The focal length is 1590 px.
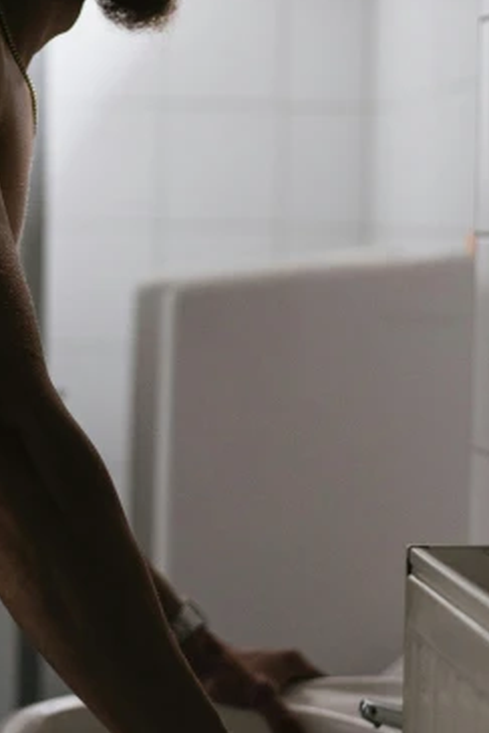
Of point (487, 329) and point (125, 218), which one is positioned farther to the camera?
point (125, 218)

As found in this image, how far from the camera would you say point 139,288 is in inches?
80.9

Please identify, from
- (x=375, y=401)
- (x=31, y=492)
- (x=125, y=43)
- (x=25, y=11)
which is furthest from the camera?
(x=125, y=43)

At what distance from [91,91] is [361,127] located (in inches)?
19.3

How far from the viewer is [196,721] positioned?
83cm

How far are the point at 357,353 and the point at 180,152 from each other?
0.92 metres

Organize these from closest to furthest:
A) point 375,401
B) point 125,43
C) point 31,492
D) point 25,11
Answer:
point 31,492
point 25,11
point 375,401
point 125,43

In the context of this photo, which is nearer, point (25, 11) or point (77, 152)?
point (25, 11)

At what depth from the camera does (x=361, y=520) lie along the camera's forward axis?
202 centimetres

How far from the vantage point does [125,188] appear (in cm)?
279

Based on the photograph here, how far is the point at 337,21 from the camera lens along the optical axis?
2.84 metres

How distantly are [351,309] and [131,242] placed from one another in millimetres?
886

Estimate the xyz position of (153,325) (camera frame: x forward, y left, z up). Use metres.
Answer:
(2.03, 0.12, 0.05)

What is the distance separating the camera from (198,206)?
2823mm

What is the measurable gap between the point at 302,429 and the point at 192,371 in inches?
6.2

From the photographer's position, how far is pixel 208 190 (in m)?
2.82

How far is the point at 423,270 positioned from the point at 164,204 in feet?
2.91

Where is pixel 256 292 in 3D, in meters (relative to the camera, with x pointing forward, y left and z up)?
(2.00, -0.01, 0.09)

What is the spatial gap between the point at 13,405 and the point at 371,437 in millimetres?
1175

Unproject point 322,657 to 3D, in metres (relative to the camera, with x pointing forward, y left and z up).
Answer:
(2.04, -0.10, -0.37)

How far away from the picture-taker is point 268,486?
2.02 m

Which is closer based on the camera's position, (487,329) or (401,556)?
(487,329)

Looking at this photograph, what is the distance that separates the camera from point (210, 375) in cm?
200
